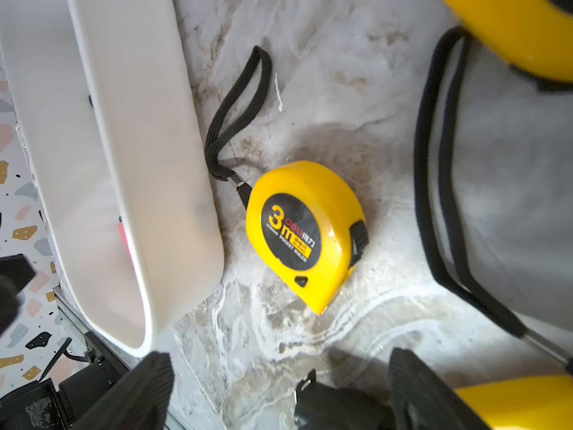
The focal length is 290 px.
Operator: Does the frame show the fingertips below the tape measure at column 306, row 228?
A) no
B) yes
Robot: B) yes
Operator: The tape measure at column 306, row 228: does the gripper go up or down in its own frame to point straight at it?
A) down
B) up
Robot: B) up
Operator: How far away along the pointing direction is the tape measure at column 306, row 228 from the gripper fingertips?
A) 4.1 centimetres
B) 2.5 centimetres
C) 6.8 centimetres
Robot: A) 4.1 centimetres
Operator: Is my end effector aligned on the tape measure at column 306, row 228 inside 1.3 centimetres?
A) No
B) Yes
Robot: A) No
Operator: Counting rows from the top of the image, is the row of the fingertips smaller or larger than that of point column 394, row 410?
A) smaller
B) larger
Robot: A) smaller
